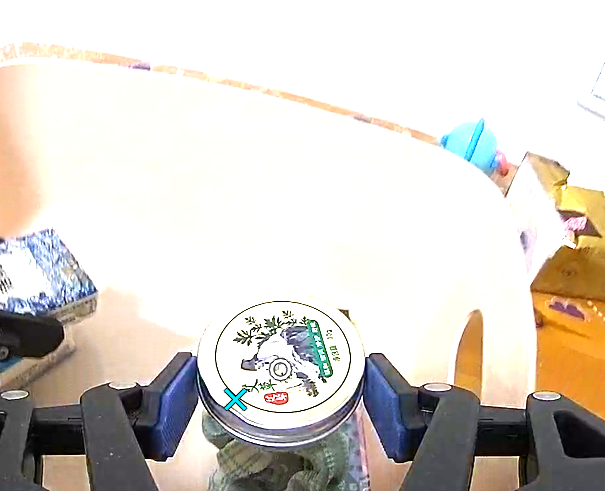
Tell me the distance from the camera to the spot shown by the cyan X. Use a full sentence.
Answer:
Along the camera's viewing axis, the spot shown by the cyan X is 12.6cm out.
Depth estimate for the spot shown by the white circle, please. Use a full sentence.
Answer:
The spot shown by the white circle lies at roughly 13.3cm from the camera.
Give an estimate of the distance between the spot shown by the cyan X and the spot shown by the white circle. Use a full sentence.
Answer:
As the crow flies, the spot shown by the cyan X to the spot shown by the white circle is 1.6cm.
